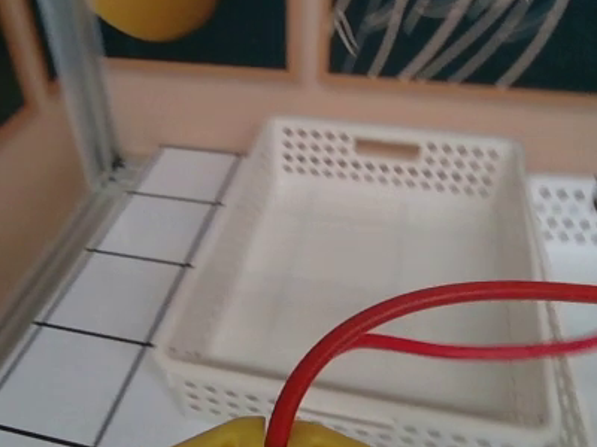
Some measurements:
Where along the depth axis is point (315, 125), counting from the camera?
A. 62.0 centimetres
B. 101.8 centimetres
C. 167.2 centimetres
A
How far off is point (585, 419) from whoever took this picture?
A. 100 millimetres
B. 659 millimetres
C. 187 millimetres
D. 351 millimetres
D
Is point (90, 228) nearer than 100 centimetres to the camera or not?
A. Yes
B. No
A
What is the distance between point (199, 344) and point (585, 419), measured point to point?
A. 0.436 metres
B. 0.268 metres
B
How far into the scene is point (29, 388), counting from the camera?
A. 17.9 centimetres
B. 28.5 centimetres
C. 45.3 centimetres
C
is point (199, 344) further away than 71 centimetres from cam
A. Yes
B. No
B
